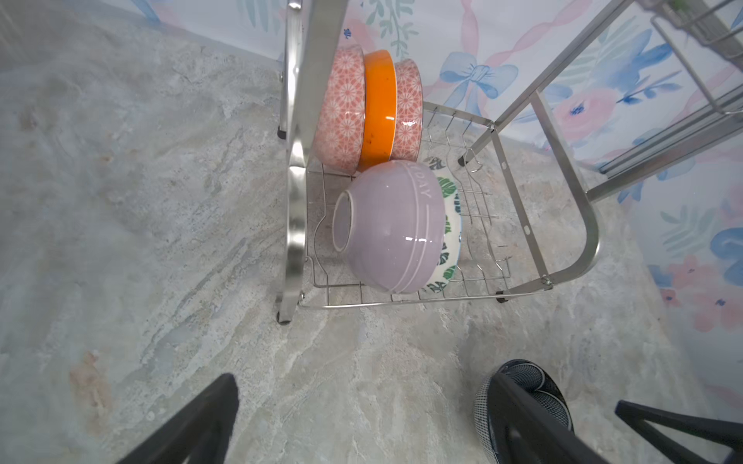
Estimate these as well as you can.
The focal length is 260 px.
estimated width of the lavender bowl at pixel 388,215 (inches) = 4
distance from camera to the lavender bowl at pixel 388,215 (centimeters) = 19
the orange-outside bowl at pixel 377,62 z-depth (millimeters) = 236
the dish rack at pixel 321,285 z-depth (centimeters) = 30
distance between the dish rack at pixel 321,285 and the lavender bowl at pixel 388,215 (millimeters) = 142
